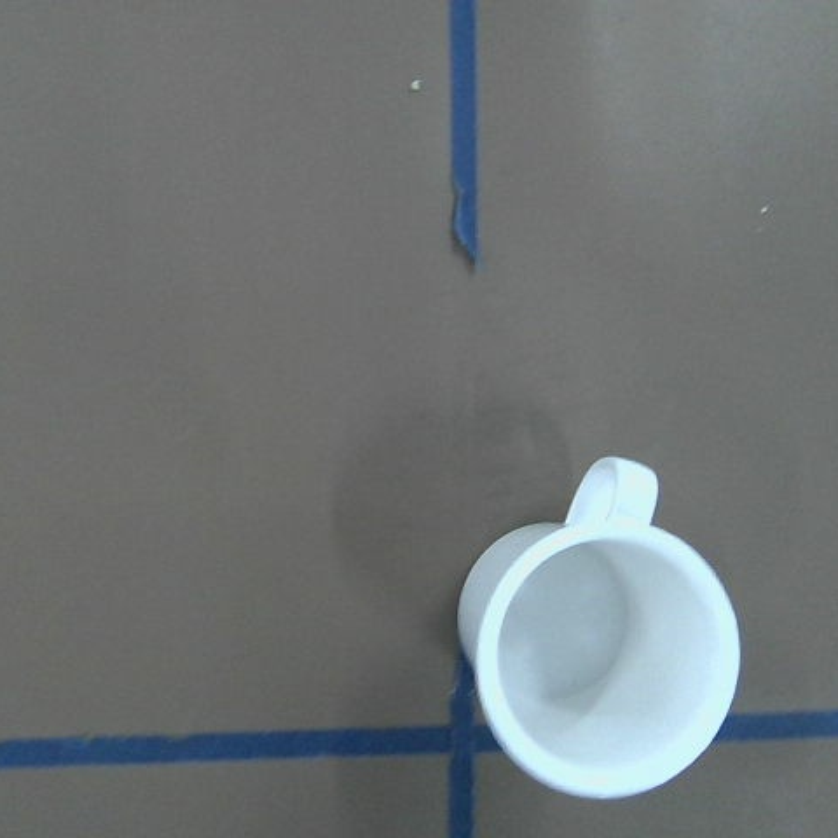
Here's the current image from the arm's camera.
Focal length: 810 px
200 mm of clearance, enough for the cup located at x=599, y=627?
Yes.

Give the depth of the cup located at x=599, y=627 relative to the camera. Answer in mm. No need to be exact.
298 mm.

